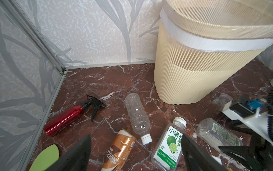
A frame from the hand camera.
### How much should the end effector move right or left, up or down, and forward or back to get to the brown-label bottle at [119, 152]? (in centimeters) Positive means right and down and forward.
-4.2, 18.1, 9.5

